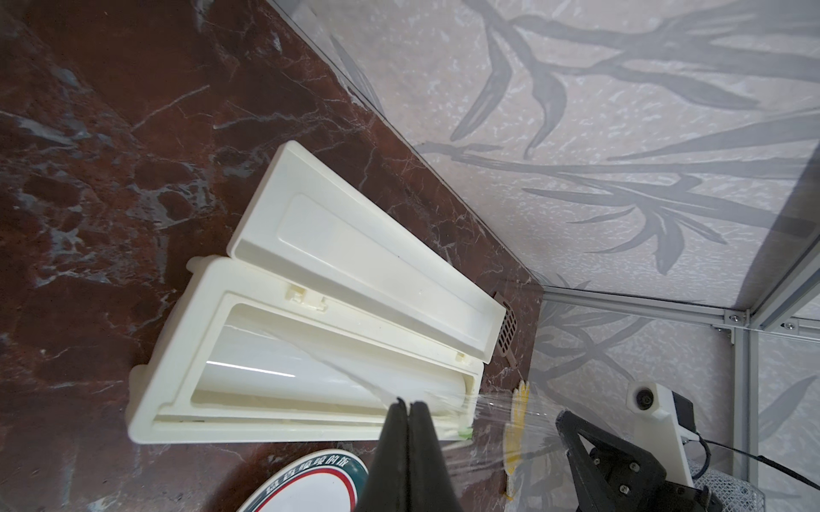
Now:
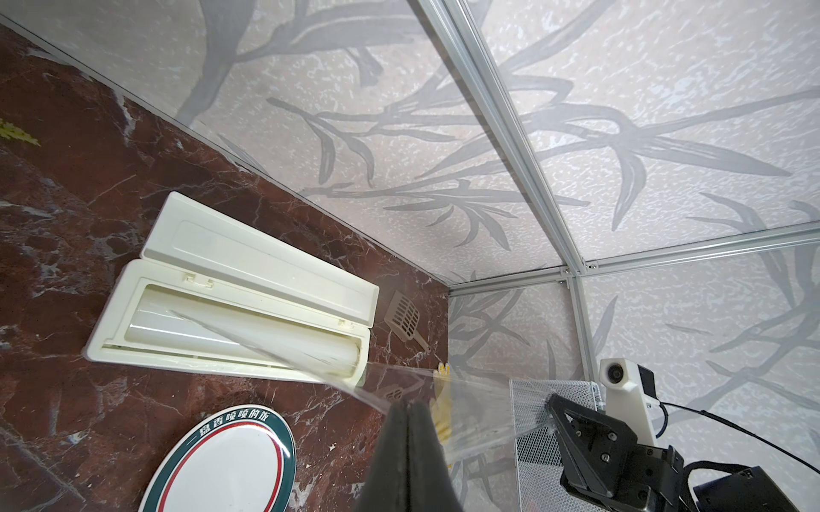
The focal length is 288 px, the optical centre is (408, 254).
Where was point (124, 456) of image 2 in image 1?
out of view
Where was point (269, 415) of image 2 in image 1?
[350, 461]
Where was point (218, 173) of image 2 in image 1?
[324, 102]
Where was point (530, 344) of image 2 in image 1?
hidden
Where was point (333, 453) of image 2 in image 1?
hidden
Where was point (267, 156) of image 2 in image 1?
[392, 85]
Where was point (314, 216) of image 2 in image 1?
[430, 184]
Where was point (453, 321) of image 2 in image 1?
[539, 329]
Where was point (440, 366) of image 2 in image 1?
[520, 385]
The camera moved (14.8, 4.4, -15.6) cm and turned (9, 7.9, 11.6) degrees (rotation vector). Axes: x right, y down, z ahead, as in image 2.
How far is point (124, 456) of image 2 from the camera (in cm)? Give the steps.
In image 1: out of view, so can't triangulate
Depth by eye: about 30.6 cm
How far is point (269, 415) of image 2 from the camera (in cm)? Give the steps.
In image 1: (350, 461)
Lens distortion: small, but non-square pixels can throw off triangulation
Depth by eye: about 41.8 cm
